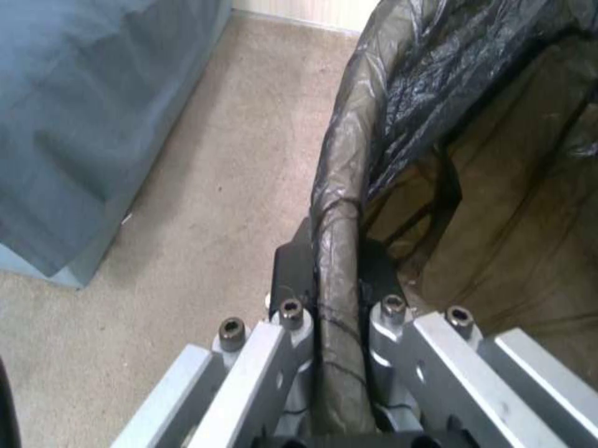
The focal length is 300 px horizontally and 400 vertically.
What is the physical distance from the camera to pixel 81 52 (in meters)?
0.352

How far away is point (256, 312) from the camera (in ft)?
1.683

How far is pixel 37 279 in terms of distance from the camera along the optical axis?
523 mm

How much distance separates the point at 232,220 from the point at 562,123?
50.9cm

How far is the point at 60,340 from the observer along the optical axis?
0.479 metres

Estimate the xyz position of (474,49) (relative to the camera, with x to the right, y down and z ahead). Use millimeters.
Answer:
(86, -66, 147)

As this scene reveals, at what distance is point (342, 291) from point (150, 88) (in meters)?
0.480

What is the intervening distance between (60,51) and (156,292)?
29.8 cm

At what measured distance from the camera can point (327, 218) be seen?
0.118 m

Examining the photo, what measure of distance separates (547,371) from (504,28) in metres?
0.129

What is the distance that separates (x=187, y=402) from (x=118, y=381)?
0.470m

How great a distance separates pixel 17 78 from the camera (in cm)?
29.8

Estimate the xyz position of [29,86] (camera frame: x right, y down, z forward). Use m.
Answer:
(-0.268, -0.109, 0.304)

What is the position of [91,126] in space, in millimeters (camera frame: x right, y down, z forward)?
(-249, -95, 367)

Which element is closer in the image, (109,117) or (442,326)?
(442,326)

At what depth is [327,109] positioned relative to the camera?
0.769 meters

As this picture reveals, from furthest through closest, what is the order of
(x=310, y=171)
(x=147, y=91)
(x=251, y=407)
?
(x=310, y=171) → (x=147, y=91) → (x=251, y=407)

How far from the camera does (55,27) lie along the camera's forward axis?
1.095 ft

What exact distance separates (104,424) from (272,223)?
35.3cm

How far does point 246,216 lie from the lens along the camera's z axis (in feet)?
1.989

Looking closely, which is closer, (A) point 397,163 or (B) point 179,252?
(A) point 397,163

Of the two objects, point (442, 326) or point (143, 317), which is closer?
point (442, 326)

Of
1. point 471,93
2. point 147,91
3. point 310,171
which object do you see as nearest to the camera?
point 471,93
